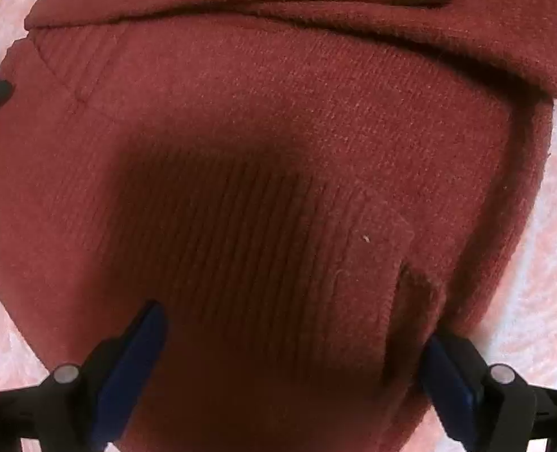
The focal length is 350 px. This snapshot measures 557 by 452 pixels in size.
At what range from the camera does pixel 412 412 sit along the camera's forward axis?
0.325ft

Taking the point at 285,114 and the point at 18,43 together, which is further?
the point at 18,43

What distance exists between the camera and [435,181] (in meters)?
0.110

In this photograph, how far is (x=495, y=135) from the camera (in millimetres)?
104

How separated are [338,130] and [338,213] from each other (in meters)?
0.033

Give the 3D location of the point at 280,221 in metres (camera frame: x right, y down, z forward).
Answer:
(0.001, -0.002, 0.130)

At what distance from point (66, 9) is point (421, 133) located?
324 mm

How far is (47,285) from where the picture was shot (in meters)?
0.172

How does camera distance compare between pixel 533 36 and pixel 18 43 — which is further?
pixel 18 43

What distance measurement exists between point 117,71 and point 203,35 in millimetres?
66

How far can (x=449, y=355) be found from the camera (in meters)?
0.084

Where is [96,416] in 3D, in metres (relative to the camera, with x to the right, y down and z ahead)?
(-0.043, 0.046, 0.065)

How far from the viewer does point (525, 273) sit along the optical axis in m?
0.101

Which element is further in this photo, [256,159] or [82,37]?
[82,37]

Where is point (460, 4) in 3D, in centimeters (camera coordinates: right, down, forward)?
(7.1, -8.6, 10.1)

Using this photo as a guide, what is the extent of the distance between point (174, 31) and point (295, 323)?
0.568 ft

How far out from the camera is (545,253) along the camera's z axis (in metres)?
0.098

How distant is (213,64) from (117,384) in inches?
5.83

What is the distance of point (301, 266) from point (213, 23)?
0.456ft

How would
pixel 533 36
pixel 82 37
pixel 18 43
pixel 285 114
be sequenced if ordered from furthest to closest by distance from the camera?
pixel 18 43 → pixel 82 37 → pixel 285 114 → pixel 533 36

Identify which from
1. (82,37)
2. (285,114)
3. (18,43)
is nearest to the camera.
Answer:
(285,114)

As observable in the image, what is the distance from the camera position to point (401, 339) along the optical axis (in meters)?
0.105

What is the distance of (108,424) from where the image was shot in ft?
0.223
